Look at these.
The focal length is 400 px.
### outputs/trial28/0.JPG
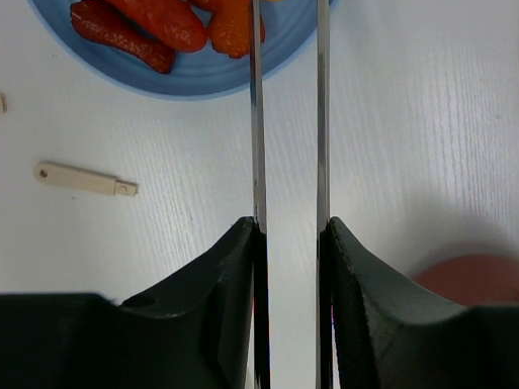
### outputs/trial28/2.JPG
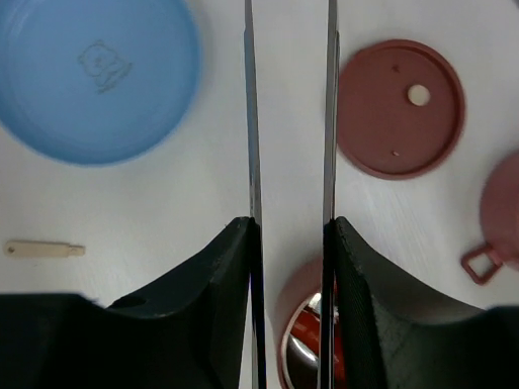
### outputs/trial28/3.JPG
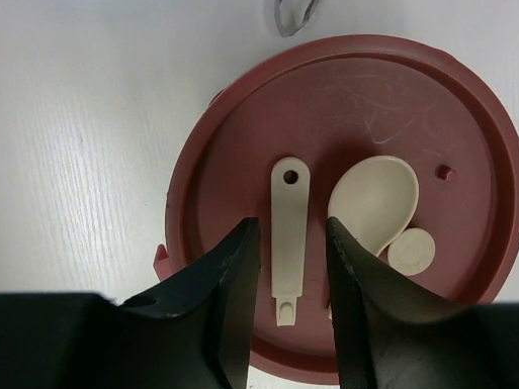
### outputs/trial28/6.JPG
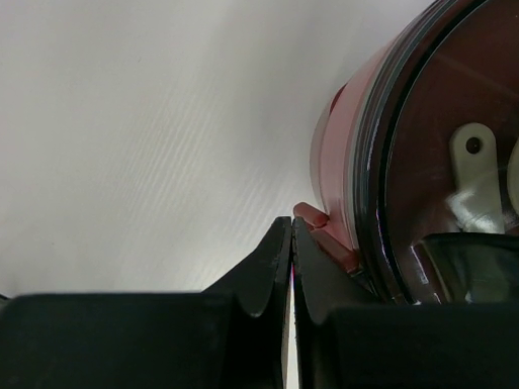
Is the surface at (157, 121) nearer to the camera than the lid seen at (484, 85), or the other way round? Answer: The lid seen at (484, 85) is nearer the lens.
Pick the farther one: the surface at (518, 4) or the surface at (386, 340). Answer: The more distant is the surface at (518, 4).
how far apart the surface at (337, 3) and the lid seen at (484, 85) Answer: About 187 millimetres.
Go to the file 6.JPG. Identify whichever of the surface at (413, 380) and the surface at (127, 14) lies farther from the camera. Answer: Looks like the surface at (127, 14).
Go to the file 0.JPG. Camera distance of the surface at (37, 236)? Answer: Roughly 306 millimetres from the viewpoint.
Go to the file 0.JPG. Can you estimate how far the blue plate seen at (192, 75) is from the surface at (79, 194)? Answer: Roughly 123 millimetres in a straight line.
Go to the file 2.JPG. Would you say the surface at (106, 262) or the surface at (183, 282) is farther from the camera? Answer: The surface at (106, 262).
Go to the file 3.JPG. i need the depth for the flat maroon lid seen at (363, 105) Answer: Somewhere near 147 millimetres.
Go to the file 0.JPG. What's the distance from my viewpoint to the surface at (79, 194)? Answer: It's roughly 294 millimetres from the lens.
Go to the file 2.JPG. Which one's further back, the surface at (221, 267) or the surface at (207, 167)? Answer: The surface at (207, 167), by depth.
